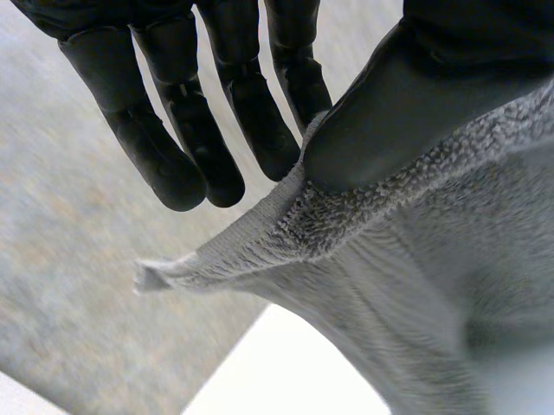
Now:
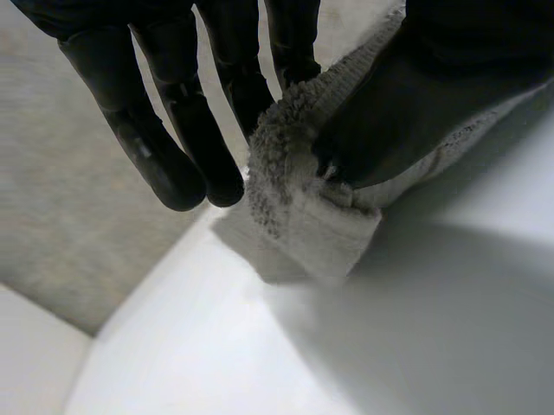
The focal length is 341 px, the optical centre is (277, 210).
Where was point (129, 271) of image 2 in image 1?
[182, 388]
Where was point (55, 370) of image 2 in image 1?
out of view
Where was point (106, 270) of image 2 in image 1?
[161, 389]
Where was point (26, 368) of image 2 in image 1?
out of view
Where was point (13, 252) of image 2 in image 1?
[79, 379]
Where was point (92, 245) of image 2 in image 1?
[150, 366]
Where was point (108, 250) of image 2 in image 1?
[165, 370]
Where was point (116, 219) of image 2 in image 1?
[173, 340]
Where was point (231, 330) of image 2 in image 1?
out of view
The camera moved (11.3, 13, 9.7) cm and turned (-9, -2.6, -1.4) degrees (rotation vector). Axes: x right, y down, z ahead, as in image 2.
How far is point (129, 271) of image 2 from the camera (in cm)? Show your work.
Same point in image 1: (182, 388)
Lens distortion: small
With the camera's turn undone = (182, 388) rotated by (9, 2.6, 1.4) degrees = (201, 321)
Shift in x = 201 - 129 = 72 px
Pixels from centre = 201 - 277 = -76 px
Depth = (focal length * move right - pixels from centre * move ahead) / shift = (341 * 11.3 - (-76) * 9.7) / 72 = (3853.3 - (-737.2)) / 72 = 4590.5 / 72 = 63.8 cm
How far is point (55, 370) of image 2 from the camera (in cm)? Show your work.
Same point in image 1: out of view, so can't triangulate
Depth by eye: about 48.9 cm
